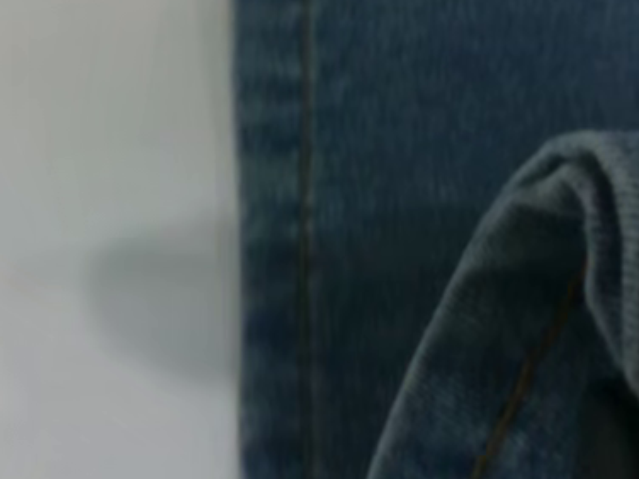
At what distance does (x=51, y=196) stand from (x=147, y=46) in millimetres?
37

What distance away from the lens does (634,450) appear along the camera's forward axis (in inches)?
4.31

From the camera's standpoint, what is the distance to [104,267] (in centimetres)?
20.0

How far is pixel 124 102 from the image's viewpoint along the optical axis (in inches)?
8.25

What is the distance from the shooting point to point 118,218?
203mm

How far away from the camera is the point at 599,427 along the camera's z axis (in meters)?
0.12

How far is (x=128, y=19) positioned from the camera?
214mm

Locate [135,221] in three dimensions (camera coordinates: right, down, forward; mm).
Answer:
(-36, -4, 203)

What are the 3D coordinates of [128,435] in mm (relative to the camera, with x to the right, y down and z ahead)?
(-35, 36, 192)

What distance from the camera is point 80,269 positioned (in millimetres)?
200

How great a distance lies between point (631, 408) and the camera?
0.12 m

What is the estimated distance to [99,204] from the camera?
0.668ft

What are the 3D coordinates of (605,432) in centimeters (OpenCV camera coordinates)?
(3.2, 2.1, 11.8)
